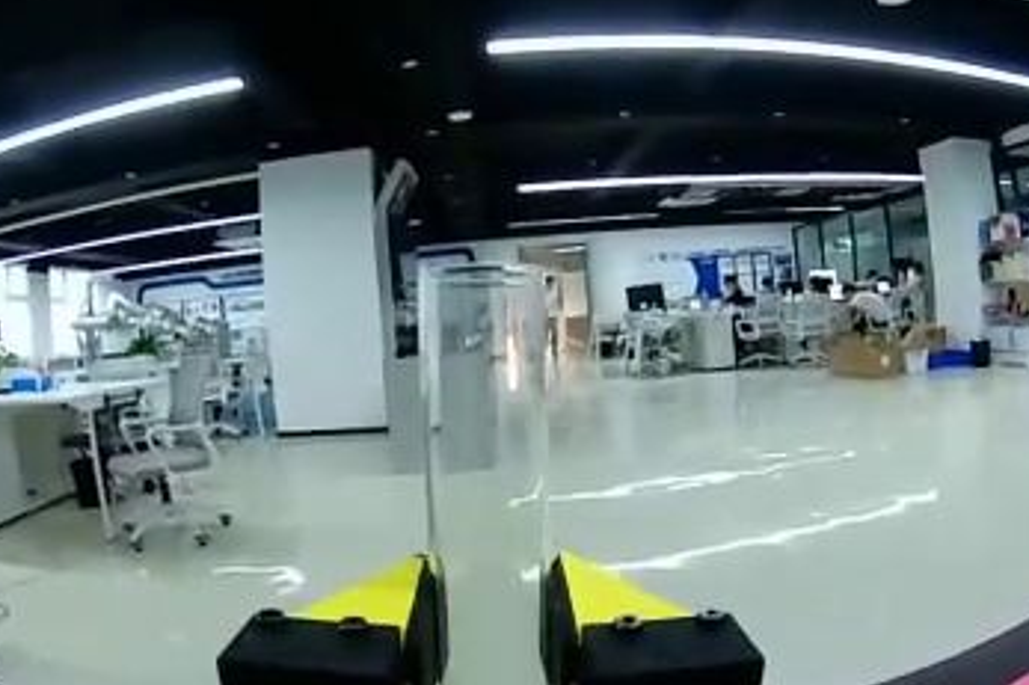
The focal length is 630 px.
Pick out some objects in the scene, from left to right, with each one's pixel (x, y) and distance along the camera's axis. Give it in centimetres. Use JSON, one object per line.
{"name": "white office chair", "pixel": [164, 464], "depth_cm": 253.8}
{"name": "white office chair", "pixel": [653, 336], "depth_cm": 564.3}
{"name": "white desk", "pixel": [707, 339], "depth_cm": 566.8}
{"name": "white office chair", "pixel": [757, 330], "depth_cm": 563.0}
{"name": "white office chair", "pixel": [805, 327], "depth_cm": 556.5}
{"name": "cardboard box", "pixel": [864, 357], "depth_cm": 535.2}
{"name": "white office chair", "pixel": [879, 318], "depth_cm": 539.4}

